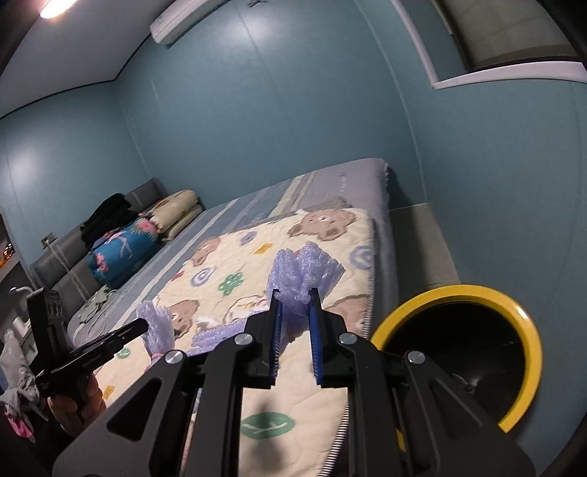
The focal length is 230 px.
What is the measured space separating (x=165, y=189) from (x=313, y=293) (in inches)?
109.65

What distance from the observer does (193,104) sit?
1.678 m

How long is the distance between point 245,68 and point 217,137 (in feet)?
2.236

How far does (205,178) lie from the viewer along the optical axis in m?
2.091

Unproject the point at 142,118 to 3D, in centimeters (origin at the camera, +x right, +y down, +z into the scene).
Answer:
(-174.8, -137.9, 188.7)

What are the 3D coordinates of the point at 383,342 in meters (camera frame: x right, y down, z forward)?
(0.131, 0.154, 0.289)

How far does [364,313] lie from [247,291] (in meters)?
0.338

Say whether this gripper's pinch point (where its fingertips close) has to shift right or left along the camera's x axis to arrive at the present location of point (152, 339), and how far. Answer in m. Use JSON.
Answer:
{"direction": "left", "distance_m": 0.165}

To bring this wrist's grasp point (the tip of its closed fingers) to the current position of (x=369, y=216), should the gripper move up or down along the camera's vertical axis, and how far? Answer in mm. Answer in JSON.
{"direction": "up", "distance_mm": 108}

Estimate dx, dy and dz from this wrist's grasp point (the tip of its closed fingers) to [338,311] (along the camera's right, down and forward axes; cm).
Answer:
(8.3, 10.4, 28.5)

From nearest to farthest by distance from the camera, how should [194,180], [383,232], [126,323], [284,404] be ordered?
[284,404]
[383,232]
[126,323]
[194,180]

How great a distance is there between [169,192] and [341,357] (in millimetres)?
2783

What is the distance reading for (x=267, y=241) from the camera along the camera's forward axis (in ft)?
2.611

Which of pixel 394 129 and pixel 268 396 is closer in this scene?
pixel 268 396

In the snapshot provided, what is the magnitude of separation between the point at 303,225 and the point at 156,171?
234.0 cm

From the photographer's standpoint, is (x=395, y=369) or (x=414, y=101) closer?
(x=395, y=369)

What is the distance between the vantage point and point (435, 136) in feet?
2.696

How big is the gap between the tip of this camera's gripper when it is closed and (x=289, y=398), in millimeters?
264

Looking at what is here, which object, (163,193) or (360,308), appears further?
(163,193)

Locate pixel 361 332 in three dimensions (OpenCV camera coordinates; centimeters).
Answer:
(11.8, 16.5, 36.0)

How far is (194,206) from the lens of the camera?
7.072 feet

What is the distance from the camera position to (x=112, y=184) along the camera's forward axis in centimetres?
184.8

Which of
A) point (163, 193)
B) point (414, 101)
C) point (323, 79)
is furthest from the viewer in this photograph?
point (163, 193)

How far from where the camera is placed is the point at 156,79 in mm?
1583

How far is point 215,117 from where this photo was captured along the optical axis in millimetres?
1713

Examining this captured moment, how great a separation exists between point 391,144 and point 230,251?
1.338 m

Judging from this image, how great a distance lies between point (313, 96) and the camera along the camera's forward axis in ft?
4.647
